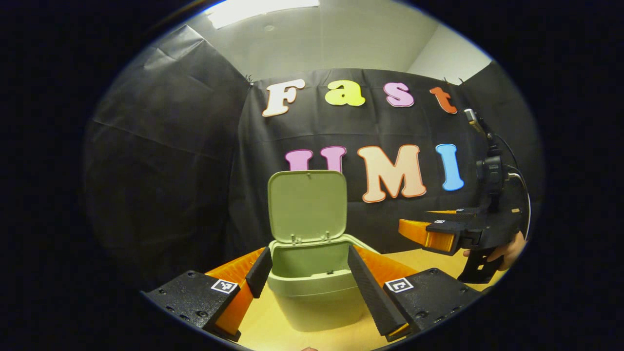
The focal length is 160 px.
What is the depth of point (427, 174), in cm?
64.8
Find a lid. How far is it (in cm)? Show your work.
Position in the image: (306, 191)
Opposite edges: (268, 207), (346, 204)
Size in the image = sqrt((346 - 268)^2 + (207 - 204)^2) = 78 px
Actual size ≈ 19.3 cm
Distance from the camera = focal length * actual size / size in the image = 160 * 19.3 / 78 = 39.6 cm
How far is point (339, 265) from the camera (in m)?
0.38
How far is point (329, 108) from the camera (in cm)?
79.9
